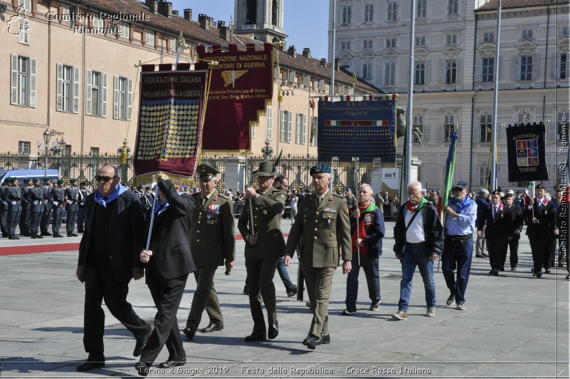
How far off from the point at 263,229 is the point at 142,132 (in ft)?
6.20

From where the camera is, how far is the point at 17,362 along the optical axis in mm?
6383

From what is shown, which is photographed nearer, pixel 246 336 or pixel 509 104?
pixel 246 336

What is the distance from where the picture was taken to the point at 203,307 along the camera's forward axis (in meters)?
7.50

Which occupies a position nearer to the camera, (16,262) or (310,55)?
(16,262)

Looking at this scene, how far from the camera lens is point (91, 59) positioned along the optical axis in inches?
1507

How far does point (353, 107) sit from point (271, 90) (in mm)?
7190

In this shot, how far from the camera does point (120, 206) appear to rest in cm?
641

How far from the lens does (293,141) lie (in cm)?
5600

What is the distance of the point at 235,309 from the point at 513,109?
5363 centimetres

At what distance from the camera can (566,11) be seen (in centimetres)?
5797

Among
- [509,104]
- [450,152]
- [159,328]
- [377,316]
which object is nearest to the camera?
[159,328]

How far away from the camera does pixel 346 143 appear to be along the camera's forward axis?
18.2 meters

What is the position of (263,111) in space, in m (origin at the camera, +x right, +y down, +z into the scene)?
(-0.35, -1.29, 11.76)

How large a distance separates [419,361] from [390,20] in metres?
59.4

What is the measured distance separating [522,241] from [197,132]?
19.1m

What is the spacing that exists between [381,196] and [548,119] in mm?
30516

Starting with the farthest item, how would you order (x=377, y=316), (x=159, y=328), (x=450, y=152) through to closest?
(x=450, y=152) → (x=377, y=316) → (x=159, y=328)

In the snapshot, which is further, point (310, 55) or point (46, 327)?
point (310, 55)

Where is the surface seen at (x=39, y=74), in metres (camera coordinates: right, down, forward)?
(-12.21, -5.72, 35.53)

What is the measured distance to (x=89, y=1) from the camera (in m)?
37.7

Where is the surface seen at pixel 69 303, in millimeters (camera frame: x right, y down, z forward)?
(-2904, 1532, 9641)

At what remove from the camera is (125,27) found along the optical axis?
40.4 m
